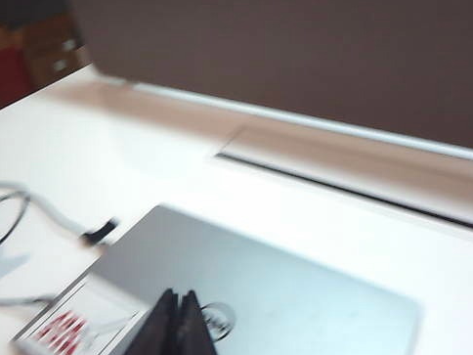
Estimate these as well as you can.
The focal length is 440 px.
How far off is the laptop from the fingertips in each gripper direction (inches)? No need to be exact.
2in right; 11in down; 8in forward
